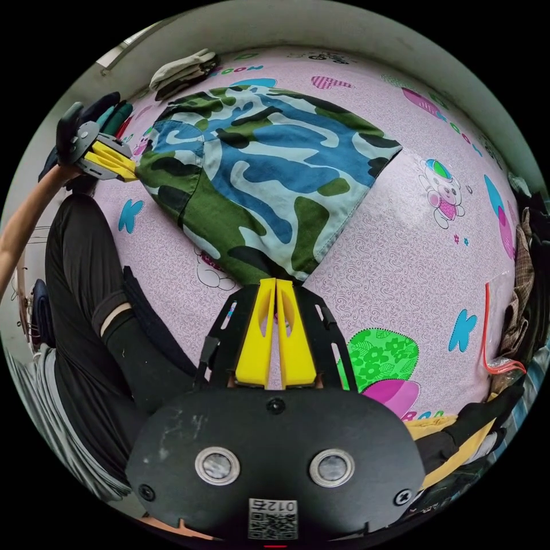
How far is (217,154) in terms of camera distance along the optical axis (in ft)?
0.571

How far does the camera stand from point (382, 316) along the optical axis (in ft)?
0.622

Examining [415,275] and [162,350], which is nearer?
[415,275]

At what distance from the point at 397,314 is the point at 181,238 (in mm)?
353

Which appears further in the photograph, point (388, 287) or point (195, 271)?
point (195, 271)

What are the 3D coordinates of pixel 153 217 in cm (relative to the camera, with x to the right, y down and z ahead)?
(-23.8, -12.0, 24.5)

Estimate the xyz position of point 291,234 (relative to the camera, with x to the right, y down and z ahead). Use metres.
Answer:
(0.018, -0.054, 0.184)

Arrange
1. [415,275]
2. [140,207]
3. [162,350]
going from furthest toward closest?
[140,207] > [162,350] > [415,275]

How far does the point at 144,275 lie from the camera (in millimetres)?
247

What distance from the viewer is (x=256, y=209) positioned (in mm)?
185

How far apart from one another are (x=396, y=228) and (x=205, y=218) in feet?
0.860

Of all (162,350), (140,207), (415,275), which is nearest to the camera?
(415,275)

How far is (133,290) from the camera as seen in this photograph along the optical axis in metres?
0.225

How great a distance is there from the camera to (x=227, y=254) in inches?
7.46

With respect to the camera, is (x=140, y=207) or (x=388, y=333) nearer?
(x=388, y=333)

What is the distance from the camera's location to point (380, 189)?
0.611ft

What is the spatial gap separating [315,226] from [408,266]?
148mm

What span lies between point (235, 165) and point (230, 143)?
45mm

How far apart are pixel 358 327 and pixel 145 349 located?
1.086 ft

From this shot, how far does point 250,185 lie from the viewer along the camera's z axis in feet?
0.591

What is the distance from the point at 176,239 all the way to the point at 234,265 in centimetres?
13.4

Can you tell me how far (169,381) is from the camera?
0.183m

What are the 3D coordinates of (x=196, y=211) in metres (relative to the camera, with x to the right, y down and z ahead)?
(-0.105, -0.089, 0.185)
